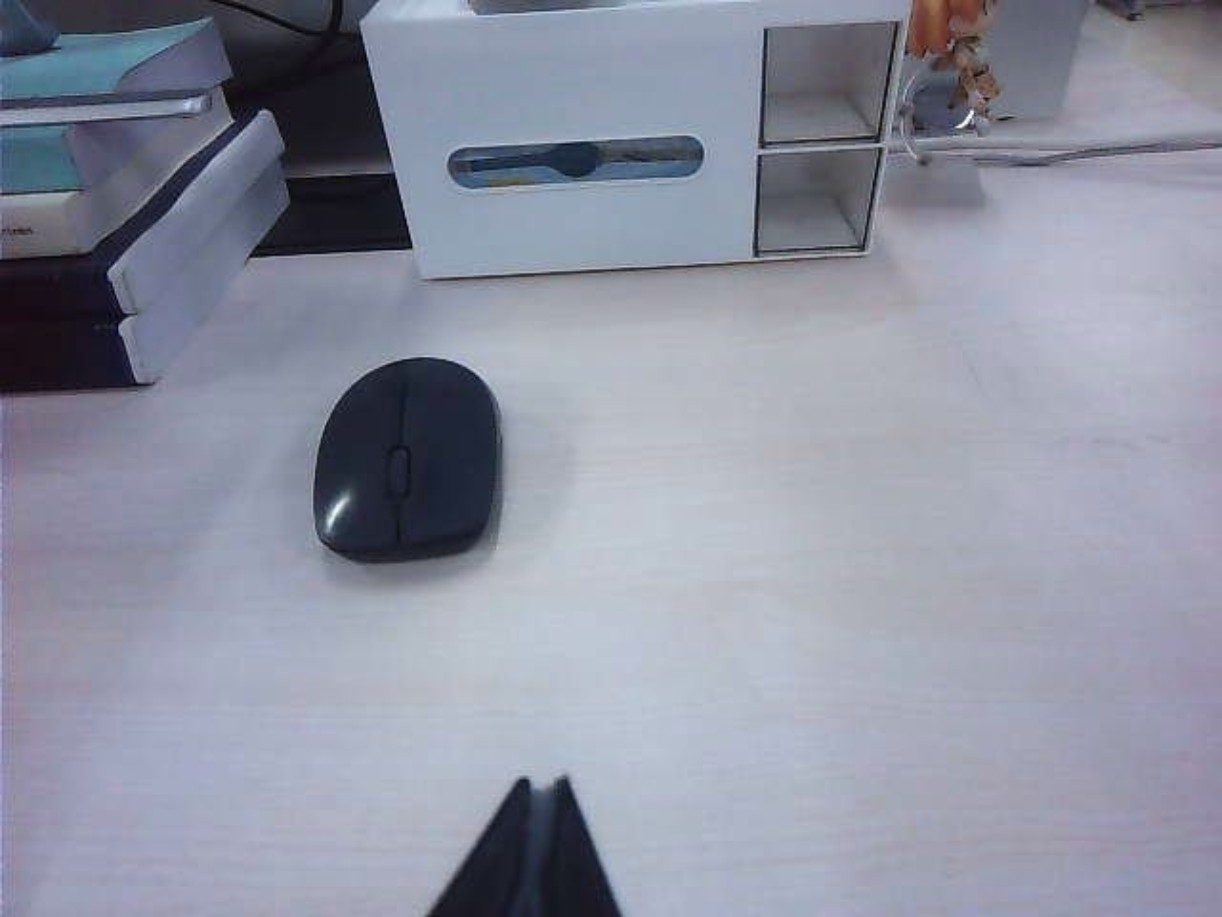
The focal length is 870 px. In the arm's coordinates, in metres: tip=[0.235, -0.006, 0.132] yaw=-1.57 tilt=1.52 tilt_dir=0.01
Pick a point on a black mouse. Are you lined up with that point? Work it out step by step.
Black mouse: at (409, 449)
Spot straight below the gripper: below the image
Error right in the image: about -0.073 m
Error up in the image: about 0.182 m
Image right, in the arm's axes = (cos(yaw), sin(yaw)) = (cos(-1.57), sin(-1.57)) = (0.001, -1.000)
Image up, in the arm's axes = (-sin(yaw), cos(yaw)) = (1.000, 0.001)
Move = error right * image right + error up * image up = -0.073 * (0.001, -1.000) + 0.182 * (1.000, 0.001) = (0.182, 0.073) m
New position = tip + move = (0.235, -0.006) + (0.182, 0.073) = (0.417, 0.067) m
Length of the move = sqrt(0.182^2 + 0.073^2) = 0.196 m
Lined up (within 0.02 m)? 0.196 >= 0.02, so no
